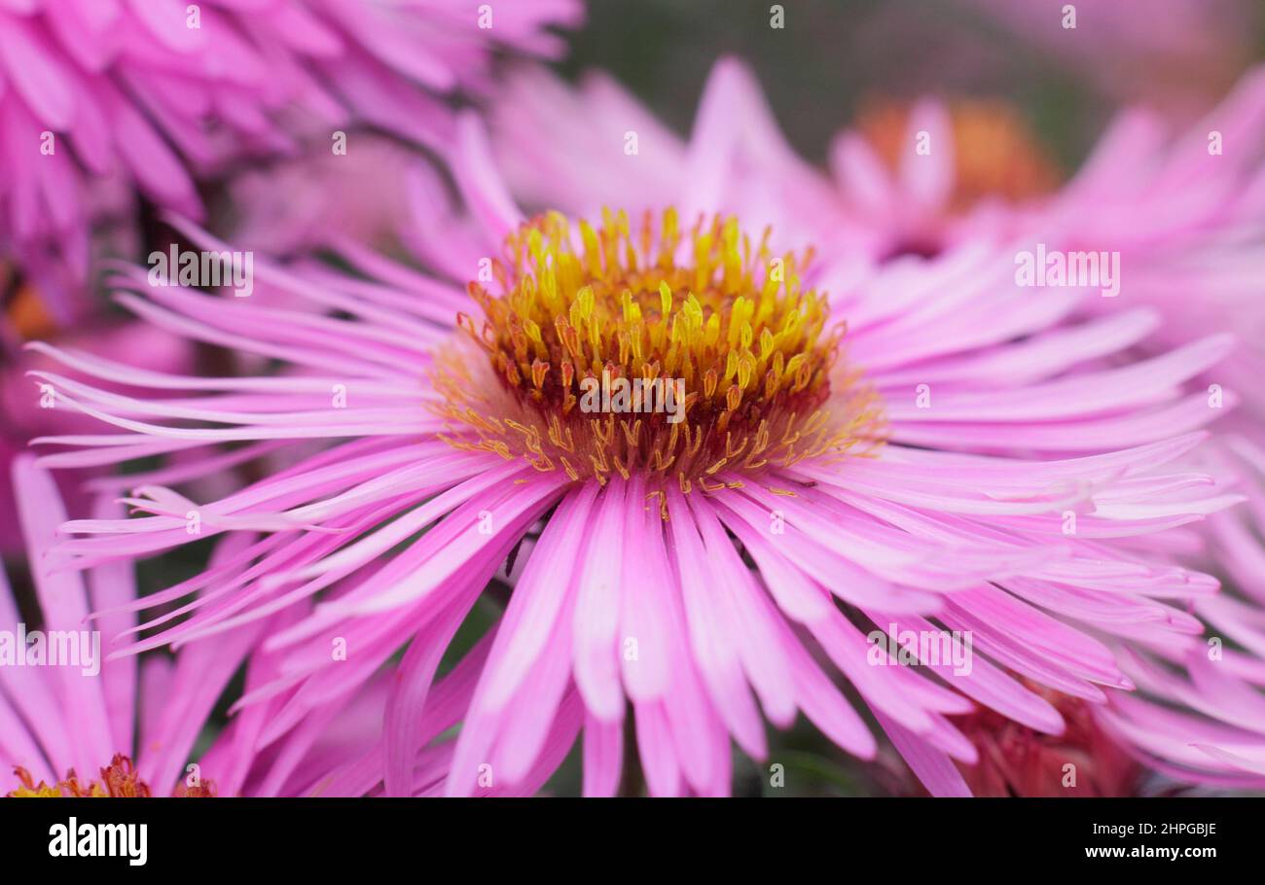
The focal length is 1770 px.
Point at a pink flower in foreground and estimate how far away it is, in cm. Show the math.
Pixel: (658, 507)
Endpoints: (47, 463), (1234, 498)
Span in the image = sqrt((1234 - 47)**2 + (498 - 463)**2) = 1188 px
True span ~ 4.0 cm
Distance = focal length * true span / span in the image = 1770 * 4.0 / 1188 = 6.0 cm
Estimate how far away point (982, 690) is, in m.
0.05
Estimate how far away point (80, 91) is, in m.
0.06
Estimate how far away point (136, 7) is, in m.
0.06
